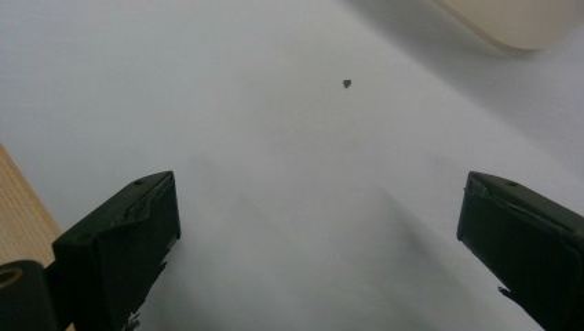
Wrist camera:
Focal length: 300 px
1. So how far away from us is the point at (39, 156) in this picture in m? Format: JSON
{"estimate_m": 0.123}
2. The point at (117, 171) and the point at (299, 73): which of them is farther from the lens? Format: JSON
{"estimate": "point at (299, 73)"}
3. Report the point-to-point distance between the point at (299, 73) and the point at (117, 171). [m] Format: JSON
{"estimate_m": 0.091}
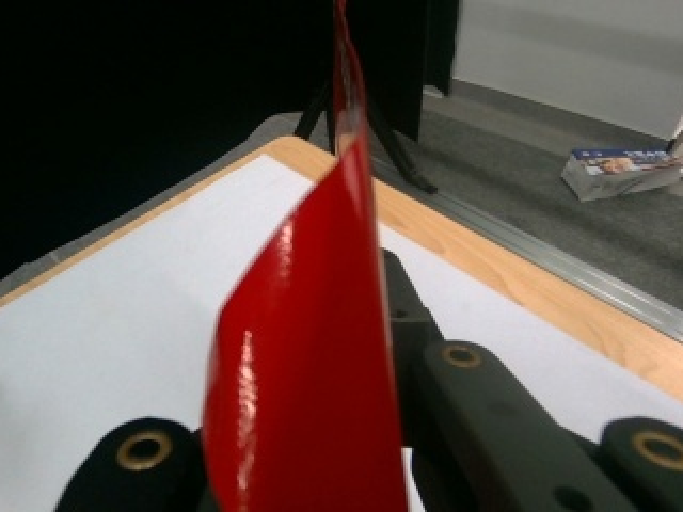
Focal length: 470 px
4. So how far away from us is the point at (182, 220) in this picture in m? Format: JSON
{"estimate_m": 0.482}
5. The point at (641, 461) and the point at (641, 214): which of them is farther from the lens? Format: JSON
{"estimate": "point at (641, 214)"}
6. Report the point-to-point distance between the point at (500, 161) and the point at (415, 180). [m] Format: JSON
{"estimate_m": 0.304}
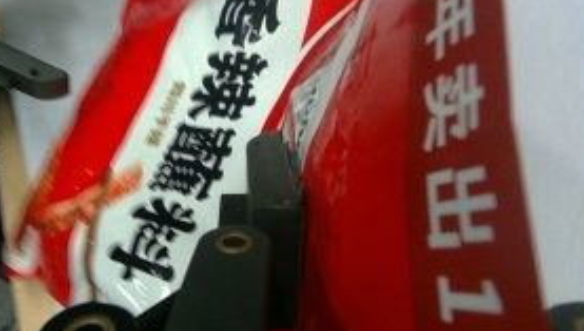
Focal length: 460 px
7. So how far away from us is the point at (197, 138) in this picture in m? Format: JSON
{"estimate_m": 0.163}
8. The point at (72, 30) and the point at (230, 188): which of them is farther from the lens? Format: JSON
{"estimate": "point at (72, 30)"}
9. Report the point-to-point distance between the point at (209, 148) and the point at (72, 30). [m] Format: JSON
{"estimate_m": 0.134}
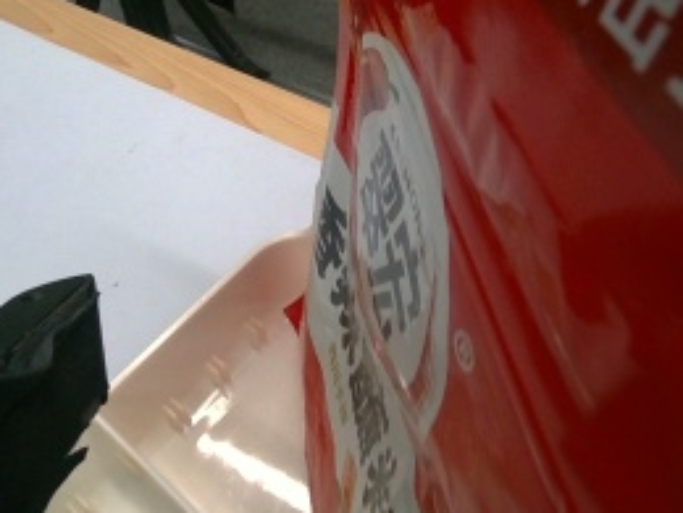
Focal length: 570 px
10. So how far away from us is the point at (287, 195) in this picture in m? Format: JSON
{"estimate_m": 0.328}
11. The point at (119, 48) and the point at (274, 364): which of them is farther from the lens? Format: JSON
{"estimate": "point at (119, 48)"}
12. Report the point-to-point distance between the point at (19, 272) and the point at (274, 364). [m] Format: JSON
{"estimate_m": 0.153}
